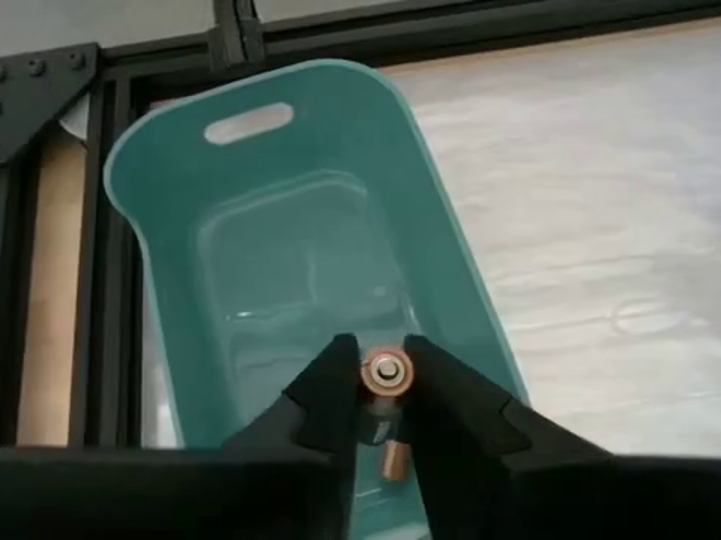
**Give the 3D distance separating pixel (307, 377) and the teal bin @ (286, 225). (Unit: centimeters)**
14.1cm

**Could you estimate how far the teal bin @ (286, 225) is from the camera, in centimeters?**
The teal bin @ (286, 225) sits about 21.5cm away.

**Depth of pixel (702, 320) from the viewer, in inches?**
Close to 7.9in.

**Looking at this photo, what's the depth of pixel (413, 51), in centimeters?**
About 24.4cm.

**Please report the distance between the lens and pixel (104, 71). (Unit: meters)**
Looks like 0.228m.

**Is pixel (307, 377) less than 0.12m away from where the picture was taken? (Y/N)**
Y

